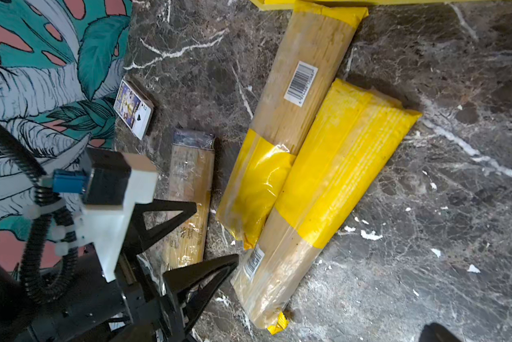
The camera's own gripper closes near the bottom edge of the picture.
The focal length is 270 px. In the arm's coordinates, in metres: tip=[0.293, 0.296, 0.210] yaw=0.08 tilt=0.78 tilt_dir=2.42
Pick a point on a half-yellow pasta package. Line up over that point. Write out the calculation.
Half-yellow pasta package: at (362, 123)
Going straight down, the gripper lands at: (401, 251)
Gap right in the image: about -0.024 m
Gap up in the image: about 0.109 m
Image right, in the arm's axes = (cos(yaw), sin(yaw)) = (cos(0.08), sin(0.08)) = (0.997, 0.080)
Image up, in the arm's axes = (-sin(yaw), cos(yaw)) = (-0.080, 0.997)
Move = gap right * image right + gap up * image up = -0.024 * (0.997, 0.080) + 0.109 * (-0.080, 0.997) = (-0.033, 0.107) m
Goal = tip + move = (0.293, 0.296) + (-0.033, 0.107) = (0.260, 0.403) m
Distance to move = sqrt((-0.033)^2 + 0.107^2) = 0.112 m
Already lined up (within 0.02 m)? 0.112 >= 0.02, so no
